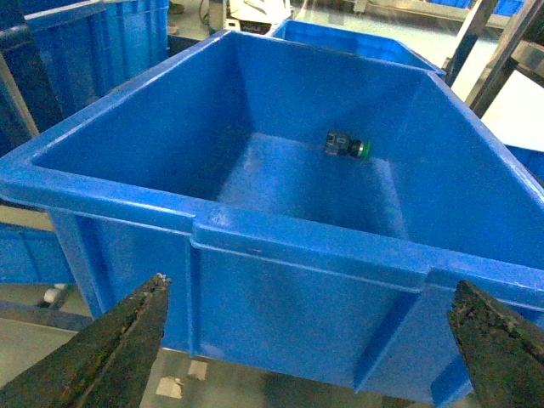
From the end effector fingertips to the large deep blue bin seen at <316, 265> it is 6.9 centimetres.
